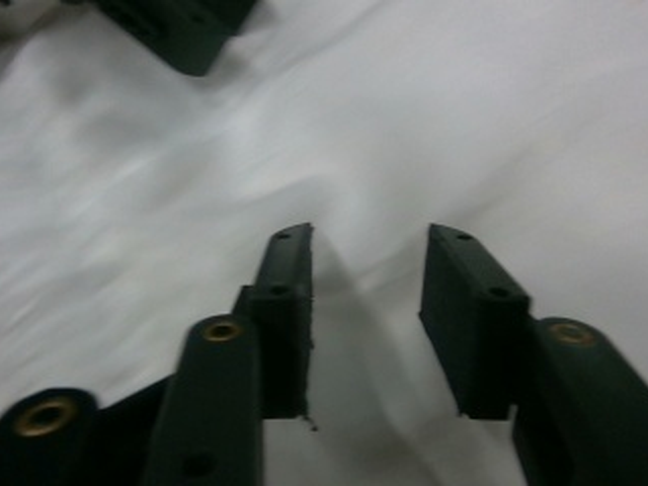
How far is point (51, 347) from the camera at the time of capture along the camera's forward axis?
0.15 m

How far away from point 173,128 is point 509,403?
0.17 meters

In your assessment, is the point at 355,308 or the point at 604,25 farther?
the point at 604,25

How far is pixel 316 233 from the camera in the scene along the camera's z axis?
16.3 cm

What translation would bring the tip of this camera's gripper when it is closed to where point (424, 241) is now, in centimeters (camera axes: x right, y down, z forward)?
(2.6, -0.7, 4.1)

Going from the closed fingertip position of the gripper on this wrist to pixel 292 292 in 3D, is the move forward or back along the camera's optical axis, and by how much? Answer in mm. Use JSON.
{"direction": "back", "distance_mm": 38}

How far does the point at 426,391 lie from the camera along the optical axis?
129 millimetres

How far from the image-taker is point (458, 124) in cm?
17.7

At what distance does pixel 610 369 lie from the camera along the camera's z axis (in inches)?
2.43

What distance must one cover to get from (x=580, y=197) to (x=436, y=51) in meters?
0.09

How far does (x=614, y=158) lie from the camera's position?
16.2cm

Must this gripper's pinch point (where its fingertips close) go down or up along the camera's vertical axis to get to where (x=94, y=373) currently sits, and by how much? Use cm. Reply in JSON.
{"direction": "down", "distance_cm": 3.5}

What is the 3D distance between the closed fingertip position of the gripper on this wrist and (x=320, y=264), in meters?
0.04

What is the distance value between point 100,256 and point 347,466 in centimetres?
11.5

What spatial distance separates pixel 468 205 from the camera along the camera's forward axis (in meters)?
0.16

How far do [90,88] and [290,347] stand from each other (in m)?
0.20

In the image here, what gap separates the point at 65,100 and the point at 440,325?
207mm

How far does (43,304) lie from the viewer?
0.518ft

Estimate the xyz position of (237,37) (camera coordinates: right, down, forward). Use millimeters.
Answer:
(-43, -102, 217)

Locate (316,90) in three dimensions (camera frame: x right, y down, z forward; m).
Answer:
(-0.003, -0.069, 0.198)

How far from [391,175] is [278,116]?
60mm

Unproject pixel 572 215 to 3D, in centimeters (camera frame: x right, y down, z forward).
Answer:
(8.6, -1.0, 15.2)

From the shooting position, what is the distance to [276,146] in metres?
0.19
